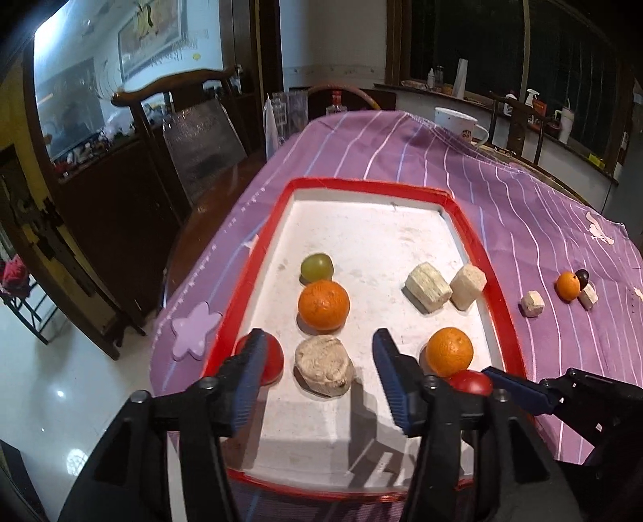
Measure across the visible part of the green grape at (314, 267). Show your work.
Physical size ≈ 2.6 cm
Endpoints: (300, 270), (332, 265)
Apparent size = √((332 - 300)² + (270 - 265)²) = 32 px
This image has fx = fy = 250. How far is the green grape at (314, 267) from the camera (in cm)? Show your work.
Depth = focal length · physical size / apparent size = 250 · 2.6 / 32 = 20.3 cm
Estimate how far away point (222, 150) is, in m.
0.598
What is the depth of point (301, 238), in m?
0.251
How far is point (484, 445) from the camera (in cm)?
4.9
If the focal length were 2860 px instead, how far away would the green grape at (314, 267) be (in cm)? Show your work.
Depth = focal length · physical size / apparent size = 2860 · 2.6 / 32 = 232.4 cm
